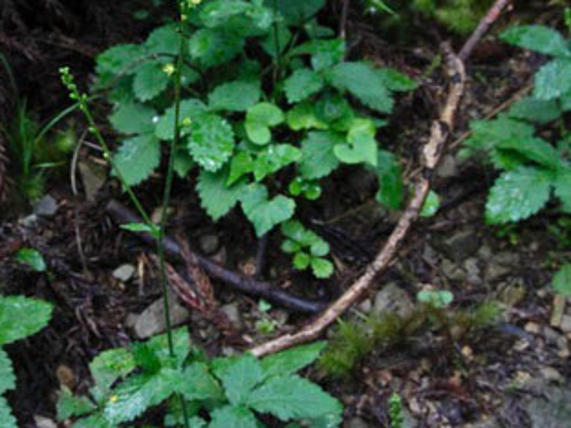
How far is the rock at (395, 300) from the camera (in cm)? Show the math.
Edge pixels: (372, 302), (414, 302)
Real span ≈ 2.9 cm
Apparent span = 414 - 372 = 42 px
Focal length ≈ 1230 px
Depth = focal length * real span / apparent span = 1230 * 2.9 / 42 = 84.9 cm
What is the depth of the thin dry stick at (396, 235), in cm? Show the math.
Edge pixels: (465, 58), (262, 357)
Real span ≈ 25.3 cm
Apparent span = sqrt((465 - 262)^2 + (357 - 58)^2) = 361 px
Depth = focal length * real span / apparent span = 1230 * 25.3 / 361 = 86.2 cm
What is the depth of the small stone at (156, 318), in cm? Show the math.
Edge pixels: (132, 330), (184, 307)
Real span ≈ 4.0 cm
Apparent span = sqrt((184 - 132)^2 + (330 - 307)^2) = 57 px
Depth = focal length * real span / apparent span = 1230 * 4.0 / 57 = 86.3 cm
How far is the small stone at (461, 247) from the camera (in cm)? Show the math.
Edge pixels: (446, 257), (480, 232)
Real span ≈ 3.0 cm
Apparent span = sqrt((480 - 446)^2 + (257 - 232)^2) = 42 px
Depth = focal length * real span / apparent span = 1230 * 3.0 / 42 = 87.9 cm
